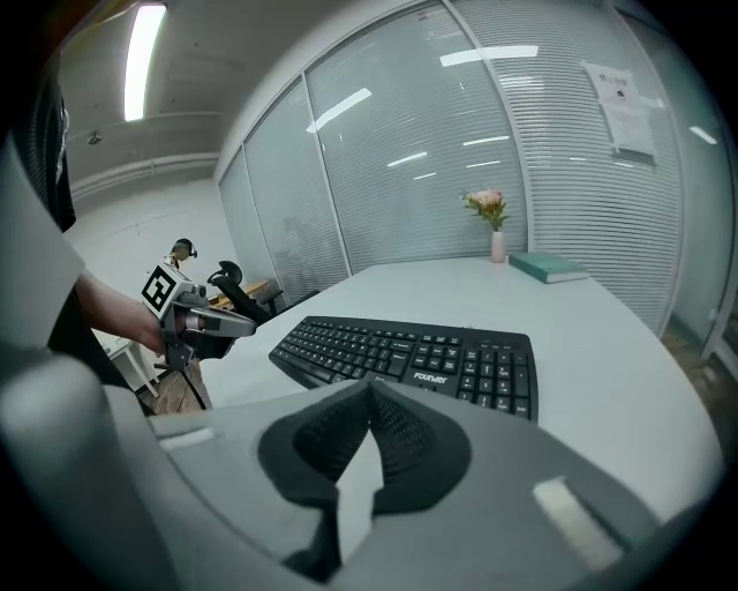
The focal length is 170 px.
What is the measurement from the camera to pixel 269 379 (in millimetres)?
286

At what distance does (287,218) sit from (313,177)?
47.2cm

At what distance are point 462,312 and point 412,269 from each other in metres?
0.458

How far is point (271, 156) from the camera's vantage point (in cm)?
121.6

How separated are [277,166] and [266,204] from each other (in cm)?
40.3

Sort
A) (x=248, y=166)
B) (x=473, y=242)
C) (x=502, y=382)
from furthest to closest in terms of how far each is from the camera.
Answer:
(x=248, y=166)
(x=473, y=242)
(x=502, y=382)

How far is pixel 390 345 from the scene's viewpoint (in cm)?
25.8

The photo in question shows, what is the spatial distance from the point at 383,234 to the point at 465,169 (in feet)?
1.863

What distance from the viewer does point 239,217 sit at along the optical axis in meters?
1.890

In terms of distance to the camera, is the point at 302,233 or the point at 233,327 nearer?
the point at 233,327

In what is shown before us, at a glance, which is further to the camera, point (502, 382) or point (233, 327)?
point (233, 327)

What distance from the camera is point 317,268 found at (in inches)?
57.12

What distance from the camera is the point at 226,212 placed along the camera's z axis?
6.798 feet

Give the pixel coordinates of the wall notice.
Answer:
(623, 110)

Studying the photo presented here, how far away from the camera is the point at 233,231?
6.949 ft

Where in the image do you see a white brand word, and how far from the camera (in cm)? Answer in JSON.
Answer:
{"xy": [436, 379], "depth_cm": 18.7}

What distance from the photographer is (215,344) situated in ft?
0.778

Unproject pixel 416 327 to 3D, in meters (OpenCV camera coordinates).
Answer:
(0.080, 0.053, 0.274)

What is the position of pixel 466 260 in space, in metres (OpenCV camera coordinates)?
(0.468, -0.162, 0.754)
